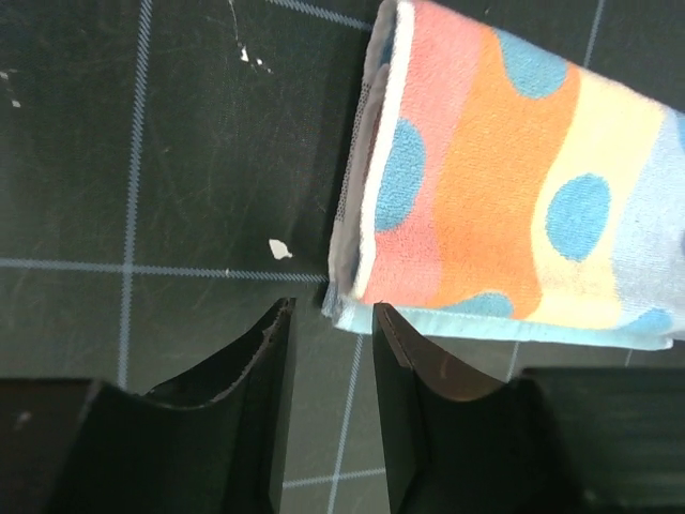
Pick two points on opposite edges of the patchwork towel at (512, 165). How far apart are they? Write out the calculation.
Actual size ≈ 14.6 cm
Edge pixels: (503, 338), (520, 39)
Size in pixels = sqrt((520 - 503)^2 + (338 - 39)^2) = 299 px
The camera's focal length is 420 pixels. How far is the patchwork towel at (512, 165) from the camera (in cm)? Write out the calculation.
Depth = focal length * actual size / size in pixels = 420 * 14.6 / 299 = 20.5 cm
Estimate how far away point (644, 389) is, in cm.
3.3
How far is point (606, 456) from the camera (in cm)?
3.0
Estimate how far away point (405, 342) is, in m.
0.101
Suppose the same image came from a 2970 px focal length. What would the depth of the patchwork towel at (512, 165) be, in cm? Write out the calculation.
Depth = focal length * actual size / size in pixels = 2970 * 14.6 / 299 = 145.0 cm
